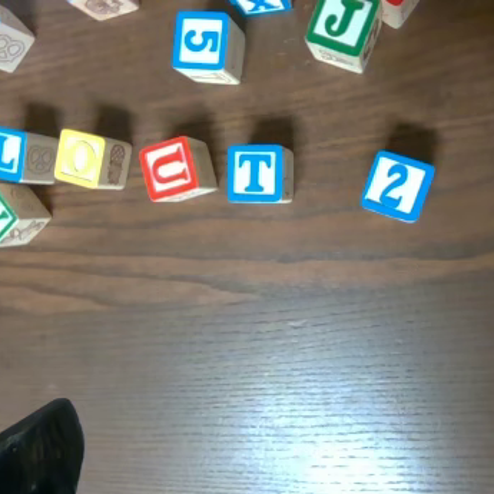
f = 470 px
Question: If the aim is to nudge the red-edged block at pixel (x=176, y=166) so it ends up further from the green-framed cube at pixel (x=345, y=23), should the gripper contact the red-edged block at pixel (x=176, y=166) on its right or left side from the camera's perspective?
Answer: Right

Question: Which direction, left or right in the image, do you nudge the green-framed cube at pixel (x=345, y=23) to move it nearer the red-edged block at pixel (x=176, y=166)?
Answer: Left

